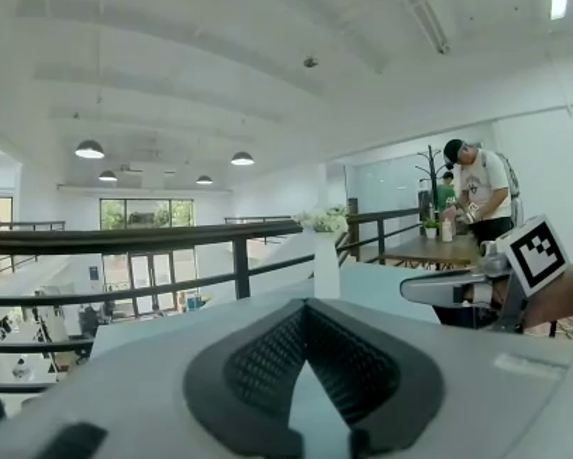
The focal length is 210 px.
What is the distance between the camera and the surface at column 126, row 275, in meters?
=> 6.411 m
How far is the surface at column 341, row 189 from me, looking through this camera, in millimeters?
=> 5447 mm
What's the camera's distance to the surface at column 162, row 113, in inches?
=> 175.0 in
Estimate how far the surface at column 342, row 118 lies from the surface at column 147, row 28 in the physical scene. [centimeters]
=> 393.8 cm
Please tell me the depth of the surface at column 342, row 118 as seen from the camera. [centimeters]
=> 401.9 cm
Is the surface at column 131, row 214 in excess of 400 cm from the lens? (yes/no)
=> yes
